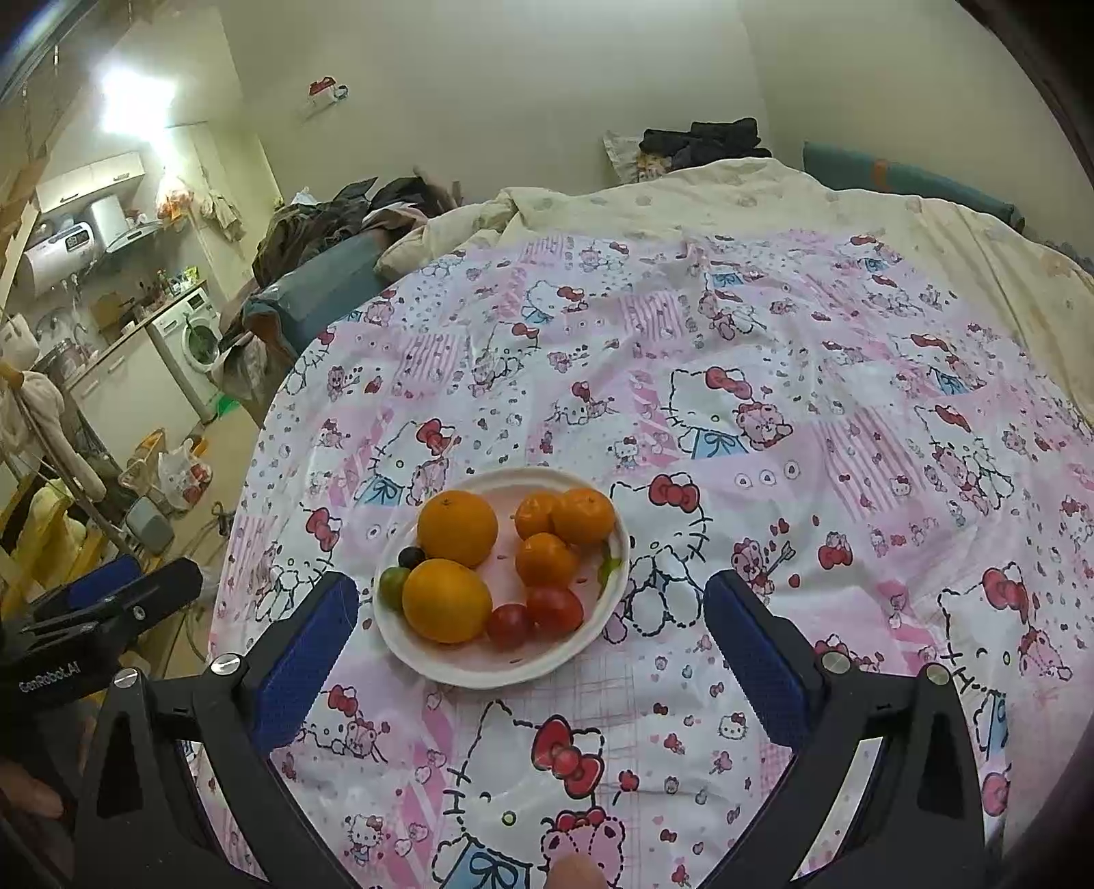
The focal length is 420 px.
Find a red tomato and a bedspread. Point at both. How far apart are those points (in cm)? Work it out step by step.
Red tomato: at (556, 609), depth ≈ 25.9 cm
Bedspread: at (799, 412), depth ≈ 32.1 cm
Gap across the image ≈ 26.2 cm
Depth gap = 32.1 - 25.9 = 6.2 cm
Distance = √(gap across the image² + depth gap²) = √(26.2² + 6.2²) = 26.9 cm
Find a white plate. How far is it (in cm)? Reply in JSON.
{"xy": [472, 665], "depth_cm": 25.6}
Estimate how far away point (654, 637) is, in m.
0.246
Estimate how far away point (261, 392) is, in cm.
77.4
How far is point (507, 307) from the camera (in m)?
0.602
